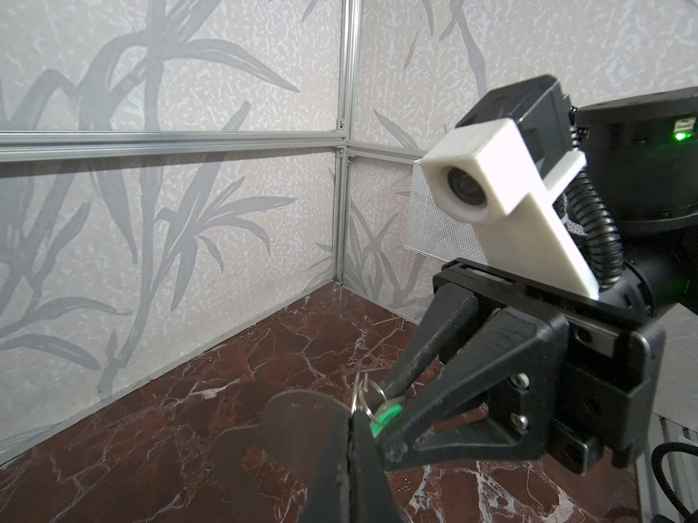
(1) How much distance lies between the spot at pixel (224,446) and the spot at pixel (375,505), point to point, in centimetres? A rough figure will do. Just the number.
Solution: 48
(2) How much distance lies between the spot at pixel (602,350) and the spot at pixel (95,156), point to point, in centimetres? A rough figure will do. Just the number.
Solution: 55
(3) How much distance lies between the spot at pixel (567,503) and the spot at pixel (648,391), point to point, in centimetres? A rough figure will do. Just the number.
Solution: 44
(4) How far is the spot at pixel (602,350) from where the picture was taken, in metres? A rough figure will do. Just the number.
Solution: 0.11
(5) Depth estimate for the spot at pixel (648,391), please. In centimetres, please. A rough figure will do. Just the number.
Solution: 11
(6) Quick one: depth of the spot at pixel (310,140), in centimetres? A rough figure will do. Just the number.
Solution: 69
